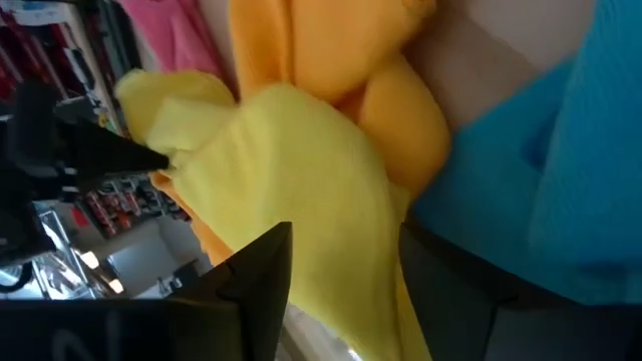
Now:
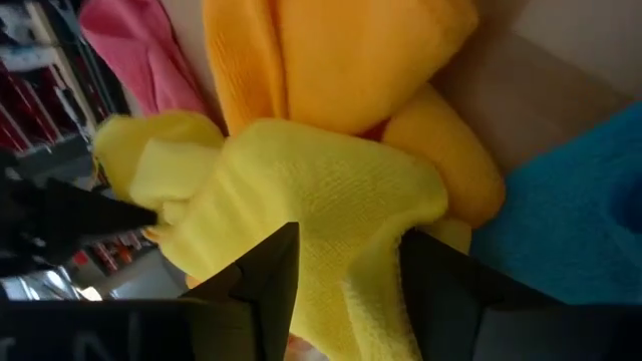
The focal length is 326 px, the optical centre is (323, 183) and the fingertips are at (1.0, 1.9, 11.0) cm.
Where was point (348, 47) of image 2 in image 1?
[346, 19]
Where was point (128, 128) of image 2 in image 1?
[149, 82]
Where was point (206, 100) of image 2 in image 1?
[219, 64]
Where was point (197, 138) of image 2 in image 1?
[209, 97]
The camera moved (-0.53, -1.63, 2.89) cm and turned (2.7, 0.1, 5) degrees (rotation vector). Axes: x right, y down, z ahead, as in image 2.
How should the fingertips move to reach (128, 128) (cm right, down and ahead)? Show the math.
Match in image 1: (149, 82)
Lens distortion: small
With the camera's turn undone = (149, 82) rotated by (-2.7, -0.1, -5) degrees = (143, 114)
Disparity in x = 143 − 128 = 15 px
Pixels from centre = 143 − 323 = -180 px
Depth = (focal length × move right − pixels from centre × move ahead) / disparity = (326 × (-0.53) − (-180) × 2.89) / 15 = (-172.78 − (-520.2)) / 15 = 347.42 / 15 = 23.2 cm
Right of the camera = (x − centre x) × depth / focal length = (128 − 323) × 23.2 / 326 = -13.9 cm
Down from the camera = (y − centre y) × depth / focal length = (128 − 183) × 23.2 / 326 = -3.9 cm
From the fingertips = (right, down, depth) − fingertips = (-13.9, -3.9, 23.2) − (1.0, 1.9, 11.0) = (-14.9, -5.8, 12.2) cm
Between the fingers? no
